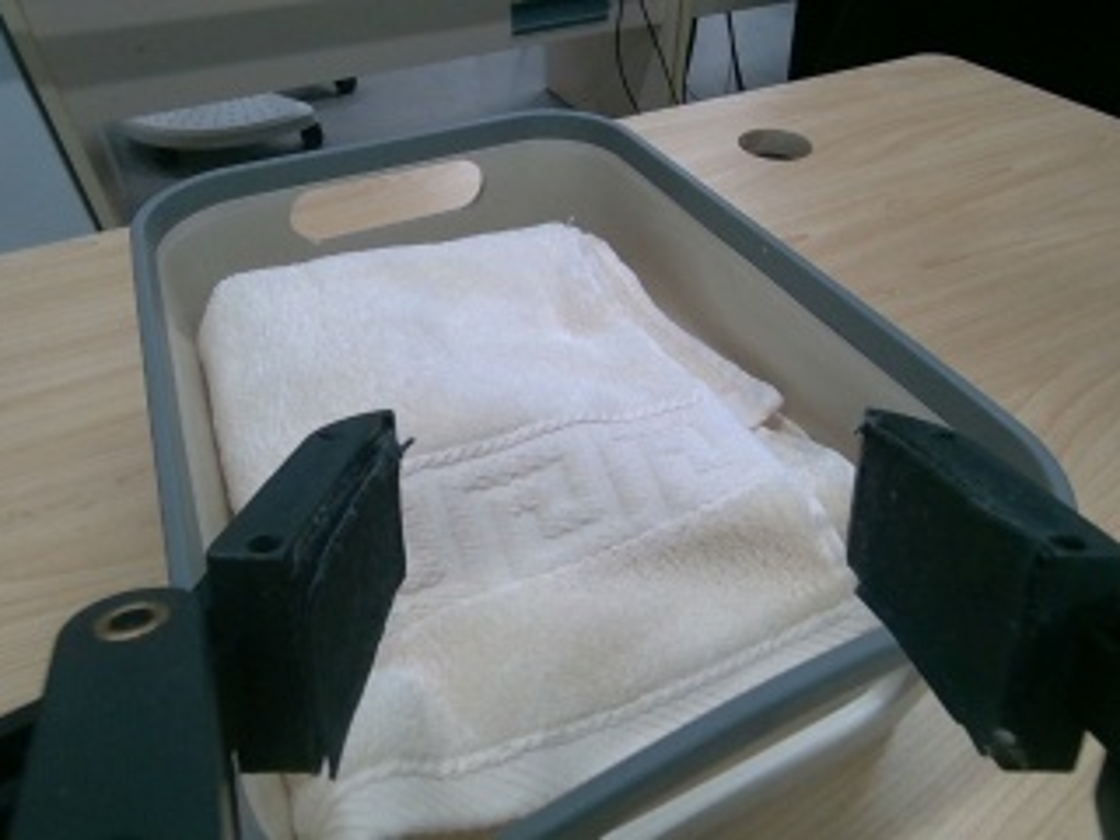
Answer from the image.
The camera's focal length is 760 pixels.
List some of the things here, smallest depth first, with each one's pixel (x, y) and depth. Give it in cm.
- white towel: [614, 530], 21.2 cm
- gray plastic basket: [715, 271], 27.8 cm

